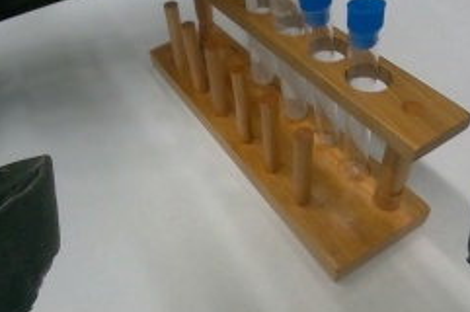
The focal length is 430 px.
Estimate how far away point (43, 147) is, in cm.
31.9
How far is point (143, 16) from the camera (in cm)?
43.3
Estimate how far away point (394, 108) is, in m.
0.190
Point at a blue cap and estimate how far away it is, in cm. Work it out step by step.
Pixel: (365, 6)
Opposite edges: (348, 22), (383, 22)
Apparent size = 383 - 348 = 35 px
Real size ≈ 1.5 cm
Depth = focal length * real size / apparent size = 430 * 1.5 / 35 = 18.4 cm
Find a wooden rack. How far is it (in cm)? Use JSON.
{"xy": [348, 215], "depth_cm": 23.6}
